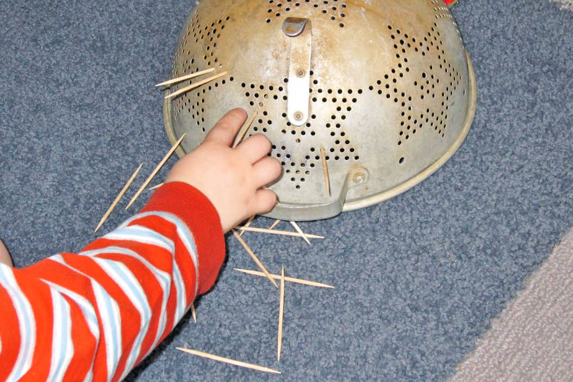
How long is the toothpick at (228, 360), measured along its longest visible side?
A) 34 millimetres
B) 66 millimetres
B

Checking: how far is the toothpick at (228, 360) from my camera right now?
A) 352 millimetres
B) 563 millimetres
B

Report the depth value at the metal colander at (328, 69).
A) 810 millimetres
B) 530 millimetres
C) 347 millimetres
B

